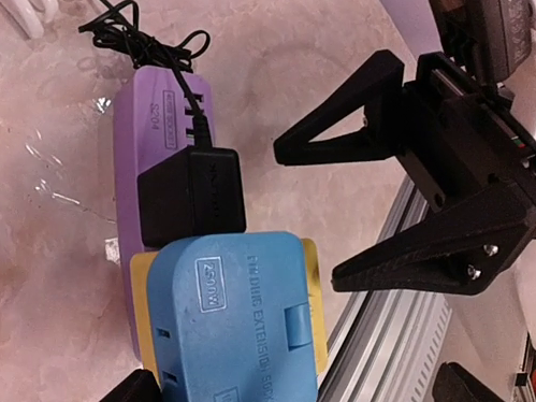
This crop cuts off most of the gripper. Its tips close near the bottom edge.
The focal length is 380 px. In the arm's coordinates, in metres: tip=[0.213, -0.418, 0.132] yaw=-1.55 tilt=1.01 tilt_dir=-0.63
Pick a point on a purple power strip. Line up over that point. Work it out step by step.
Purple power strip: pixel (153, 121)
Going straight down, the gripper lands at: (264, 382)
Error right in the image ≈ -0.011 m
Error up in the image ≈ 0.113 m
Image right, in the arm's axes = (cos(yaw), sin(yaw)) = (cos(-1.55), sin(-1.55)) = (0.021, -1.000)
Image up, in the arm's axes = (-sin(yaw), cos(yaw)) = (1.000, 0.021)
Move = error right × image right + error up × image up = -0.011 × (0.021, -1.000) + 0.113 × (1.000, 0.021) = (0.113, 0.013) m
Goal = tip + move = (0.213, -0.418) + (0.113, 0.013) = (0.326, -0.405) m
Distance to move = √(0.113² + 0.013²) = 0.114 m
Lined up before moving (within 0.02 m)? 0.114 ≥ 0.02, so no
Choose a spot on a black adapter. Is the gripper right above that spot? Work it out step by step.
Black adapter: pixel (190, 194)
Going straight down, the gripper lands at: (264, 382)
Error right in the image ≈ -0.011 m
Error up in the image ≈ 0.063 m
Image right, in the arm's axes = (cos(yaw), sin(yaw)) = (cos(-1.55), sin(-1.55)) = (0.021, -1.000)
Image up, in the arm's axes = (-sin(yaw), cos(yaw)) = (1.000, 0.021)
Move = error right × image right + error up × image up = -0.011 × (0.021, -1.000) + 0.063 × (1.000, 0.021) = (0.063, 0.012) m
Goal = tip + move = (0.213, -0.418) + (0.063, 0.012) = (0.276, -0.406) m
Distance to move = √(0.063² + 0.012²) = 0.064 m
Lined up (within 0.02 m)? 0.064 ≥ 0.02, so no
